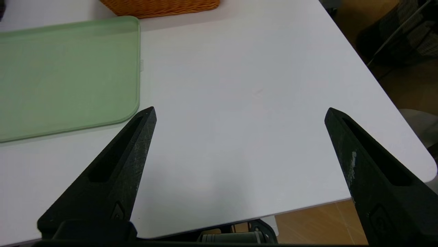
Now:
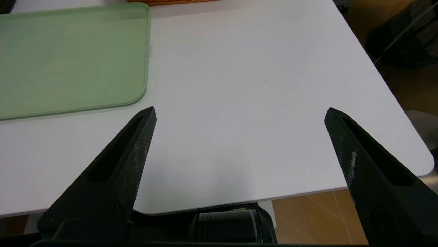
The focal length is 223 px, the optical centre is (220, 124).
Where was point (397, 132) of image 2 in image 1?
[397, 137]
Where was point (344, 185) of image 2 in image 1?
[347, 194]
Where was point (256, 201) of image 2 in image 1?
[260, 218]
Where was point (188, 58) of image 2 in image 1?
[180, 70]
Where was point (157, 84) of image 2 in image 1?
[151, 99]
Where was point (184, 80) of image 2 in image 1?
[178, 94]
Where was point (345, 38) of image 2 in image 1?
[338, 43]
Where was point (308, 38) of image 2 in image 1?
[302, 45]
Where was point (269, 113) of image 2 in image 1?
[267, 123]
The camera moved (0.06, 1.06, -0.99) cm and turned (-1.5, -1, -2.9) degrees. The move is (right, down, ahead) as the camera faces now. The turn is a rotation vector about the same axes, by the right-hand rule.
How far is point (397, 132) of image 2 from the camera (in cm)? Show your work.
Same point in image 1: (397, 137)
Lens distortion: small
Corrected for the turn = (397, 137) rotated by (1.5, 1, 2.9) degrees = (402, 140)
Shift in y = 140 - 132 = 8 px, too small to triangulate
Estimated depth ≈ 31.9 cm
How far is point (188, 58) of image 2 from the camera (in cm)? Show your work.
Same point in image 1: (180, 70)
Lens distortion: small
Corrected for the turn = (180, 70) rotated by (1.5, 1, 2.9) degrees = (187, 62)
Shift in y = 62 - 58 = 4 px, too small to triangulate
Estimated depth ≈ 40.1 cm
